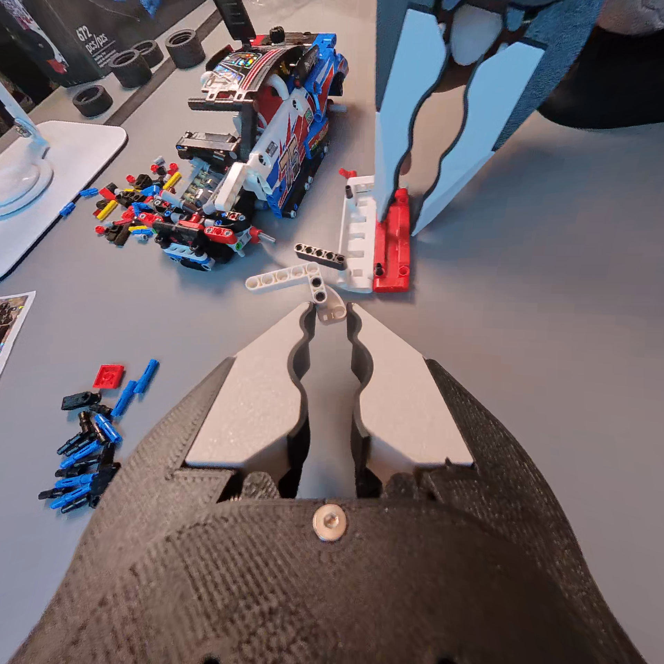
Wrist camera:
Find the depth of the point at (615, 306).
16.6cm.
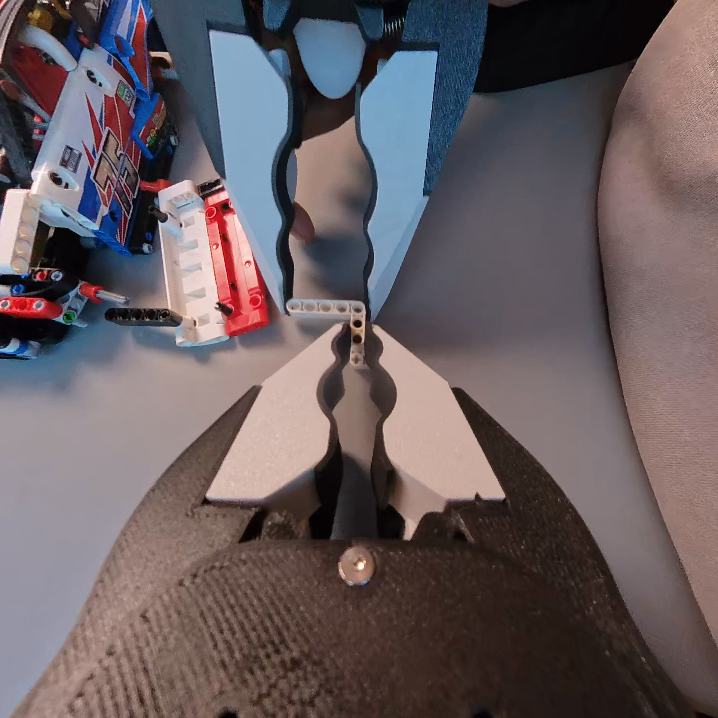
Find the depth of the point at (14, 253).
13.2cm.
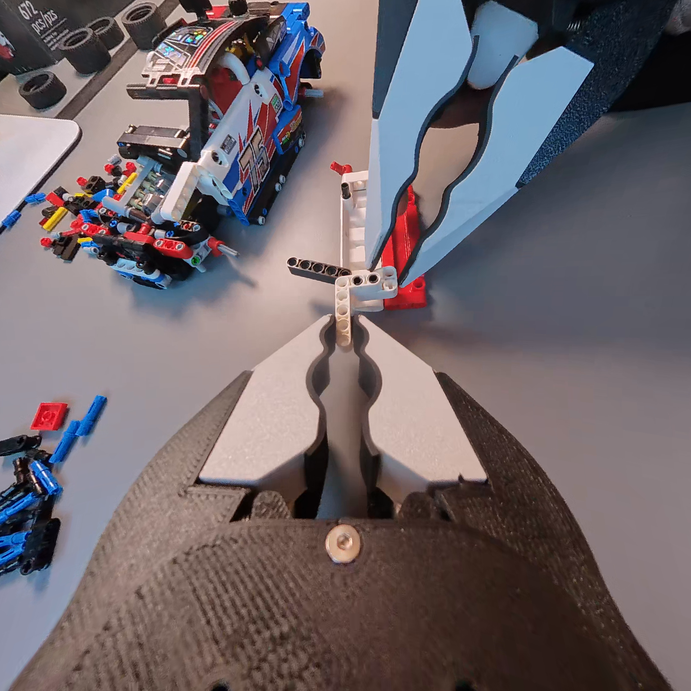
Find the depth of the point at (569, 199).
17.9cm.
